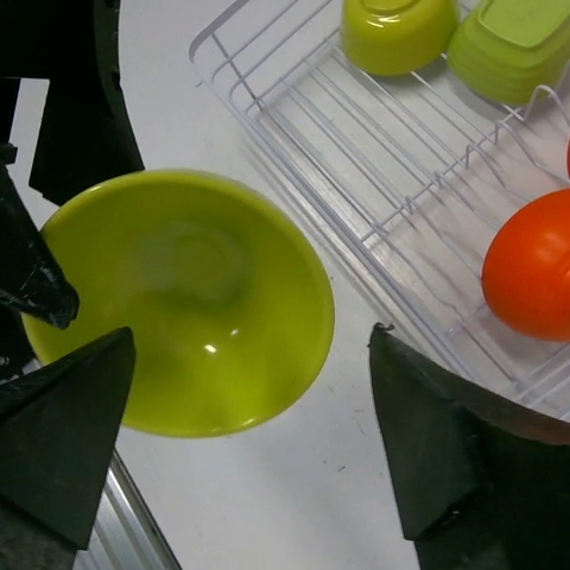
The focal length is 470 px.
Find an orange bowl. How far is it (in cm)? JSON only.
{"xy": [558, 279], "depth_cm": 28.8}
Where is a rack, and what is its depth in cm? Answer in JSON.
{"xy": [407, 166], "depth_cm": 44.3}
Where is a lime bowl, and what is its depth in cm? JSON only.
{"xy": [183, 258], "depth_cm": 18.8}
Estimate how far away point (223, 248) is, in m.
0.183
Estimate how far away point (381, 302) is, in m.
0.427
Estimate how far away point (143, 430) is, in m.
0.189
